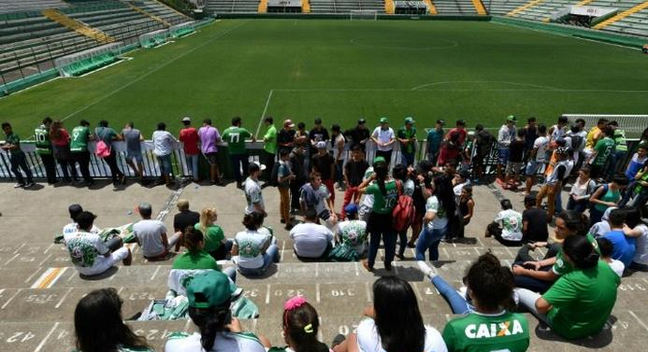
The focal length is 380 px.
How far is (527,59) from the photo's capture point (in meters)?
29.4

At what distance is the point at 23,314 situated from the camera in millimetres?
4315

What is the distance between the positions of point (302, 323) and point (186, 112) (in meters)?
15.9

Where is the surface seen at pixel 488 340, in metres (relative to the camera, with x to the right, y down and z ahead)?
(1.13, 1.12, 2.62)

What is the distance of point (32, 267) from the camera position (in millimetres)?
6238

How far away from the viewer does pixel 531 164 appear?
947cm

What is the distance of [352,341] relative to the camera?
2816 mm

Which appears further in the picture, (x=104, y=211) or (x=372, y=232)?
(x=104, y=211)

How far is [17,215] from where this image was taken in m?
8.54

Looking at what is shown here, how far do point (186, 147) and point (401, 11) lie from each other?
2752 inches

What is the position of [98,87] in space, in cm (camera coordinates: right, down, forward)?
(-1255, -495, 2115)

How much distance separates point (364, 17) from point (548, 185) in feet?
210

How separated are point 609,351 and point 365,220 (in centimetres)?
392

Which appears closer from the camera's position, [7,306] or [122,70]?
[7,306]

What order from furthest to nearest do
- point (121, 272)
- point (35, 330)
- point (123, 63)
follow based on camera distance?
point (123, 63)
point (121, 272)
point (35, 330)

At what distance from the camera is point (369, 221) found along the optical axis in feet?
17.6

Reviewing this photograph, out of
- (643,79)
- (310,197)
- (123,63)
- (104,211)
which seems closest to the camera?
(310,197)

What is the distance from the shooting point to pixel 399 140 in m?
10.1

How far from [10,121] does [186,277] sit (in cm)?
1705

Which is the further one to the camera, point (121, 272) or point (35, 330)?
point (121, 272)

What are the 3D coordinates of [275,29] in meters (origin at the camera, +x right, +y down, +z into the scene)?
(-6.25, -18.88, 48.69)

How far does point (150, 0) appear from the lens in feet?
194

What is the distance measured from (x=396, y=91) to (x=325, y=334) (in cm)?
1850
